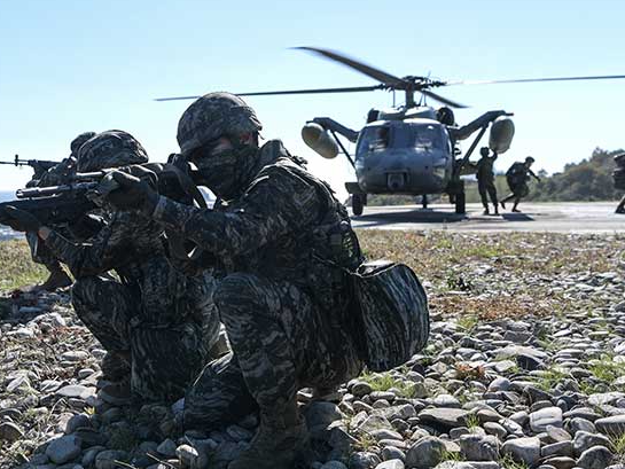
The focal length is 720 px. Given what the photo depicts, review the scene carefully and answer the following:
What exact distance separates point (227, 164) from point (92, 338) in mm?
2650

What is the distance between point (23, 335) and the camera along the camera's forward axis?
17.9ft

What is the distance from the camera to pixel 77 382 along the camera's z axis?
4296 millimetres

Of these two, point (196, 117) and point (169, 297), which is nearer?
point (196, 117)

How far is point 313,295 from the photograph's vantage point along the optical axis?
10.4ft

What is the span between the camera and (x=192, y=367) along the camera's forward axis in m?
3.82

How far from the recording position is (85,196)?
12.9 ft

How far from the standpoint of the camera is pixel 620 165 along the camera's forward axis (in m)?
17.5

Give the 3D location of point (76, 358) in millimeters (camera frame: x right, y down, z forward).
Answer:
(-1602, 841, 4790)

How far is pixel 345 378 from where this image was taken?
10.9 feet

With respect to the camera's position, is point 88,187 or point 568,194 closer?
point 88,187

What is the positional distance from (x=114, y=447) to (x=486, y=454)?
1640mm

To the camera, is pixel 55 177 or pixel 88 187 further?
pixel 55 177

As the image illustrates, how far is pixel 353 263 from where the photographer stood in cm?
323

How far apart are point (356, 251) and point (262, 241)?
0.53m

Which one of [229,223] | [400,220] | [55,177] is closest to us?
[229,223]

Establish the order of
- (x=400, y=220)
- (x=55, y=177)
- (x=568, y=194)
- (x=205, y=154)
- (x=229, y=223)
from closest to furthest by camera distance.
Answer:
(x=229, y=223) → (x=205, y=154) → (x=55, y=177) → (x=400, y=220) → (x=568, y=194)

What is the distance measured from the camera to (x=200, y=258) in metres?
3.41

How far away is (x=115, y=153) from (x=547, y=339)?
299cm

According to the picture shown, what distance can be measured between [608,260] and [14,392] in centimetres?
673

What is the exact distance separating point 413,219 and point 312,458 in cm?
1410

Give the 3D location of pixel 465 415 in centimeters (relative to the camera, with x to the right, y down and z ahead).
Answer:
(69, 82, 330)

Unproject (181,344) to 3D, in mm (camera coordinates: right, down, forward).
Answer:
(-705, 594, 3844)
